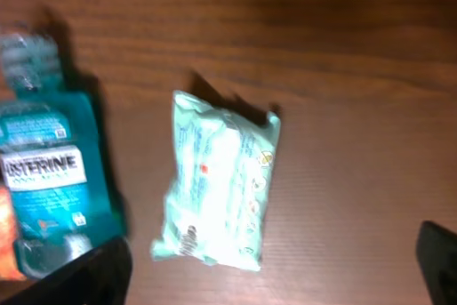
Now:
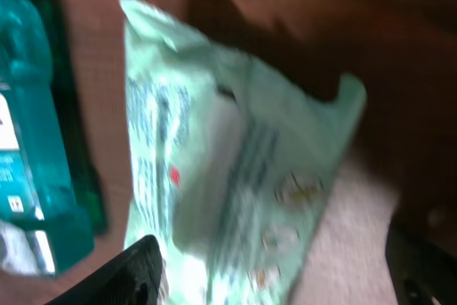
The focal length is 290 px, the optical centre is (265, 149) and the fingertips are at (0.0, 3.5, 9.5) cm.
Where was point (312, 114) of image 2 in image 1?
[259, 130]
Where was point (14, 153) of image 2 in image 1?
[83, 184]
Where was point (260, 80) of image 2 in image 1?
[238, 120]
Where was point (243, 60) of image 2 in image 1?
[229, 113]
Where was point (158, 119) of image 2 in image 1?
[196, 143]
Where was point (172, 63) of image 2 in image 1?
[202, 117]
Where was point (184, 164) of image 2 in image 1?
[210, 161]
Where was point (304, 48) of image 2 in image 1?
[251, 106]
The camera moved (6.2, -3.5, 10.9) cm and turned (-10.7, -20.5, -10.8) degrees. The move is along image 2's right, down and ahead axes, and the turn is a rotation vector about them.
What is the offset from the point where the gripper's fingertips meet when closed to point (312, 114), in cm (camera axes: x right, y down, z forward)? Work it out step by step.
Same point in image 1: (259, 130)
Lens distortion: small
With the camera's turn undone = (259, 130) rotated by (10.7, 20.5, 10.8) degrees = (378, 81)
Disparity in x = 378 - 312 = 66 px
Pixels from centre = 378 - 265 = 113 px
Depth = (focal length · move right - pixels from centre · move ahead) / disparity = (290 · 6.2 - 113 · 10.9) / 66 = (1798 - 1231.7) / 66 = 566.3 / 66 = 8.6 cm
Right of the camera = (x - centre x) · depth / focal length = (312 - 265) · 8.6 / 290 = 1.4 cm
Down from the camera = (y - centre y) · depth / focal length = (114 - 149) · 8.6 / 290 = -1.0 cm
Offset = (right, down, depth) - fingertips = (1.4, -1.0, 8.6) - (0.0, 3.5, 9.5) = (1.4, -4.5, -0.9) cm
Between the fingers? no
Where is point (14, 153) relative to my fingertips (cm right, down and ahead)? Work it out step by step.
Same point in image 1: (83, 184)
Lens distortion: small
With the camera's turn undone = (83, 184) rotated by (10.7, 20.5, 10.8) degrees = (207, 107)
Disparity in x = 207 - 14 = 193 px
Pixels from centre = 207 - 265 = -58 px
Depth = (focal length · move right - pixels from centre · move ahead) / disparity = (290 · 6.2 - (-58) · 10.9) / 193 = (1798 - (-632.2)) / 193 = 2430.2 / 193 = 12.6 cm
Right of the camera ≈ -11.1 cm
Down from the camera ≈ 0.2 cm
Offset = (right, down, depth) - fingertips = (-11.1, 0.2, 12.6) - (0.0, 3.5, 9.5) = (-11.1, -3.3, 3.1) cm
Between the fingers? no
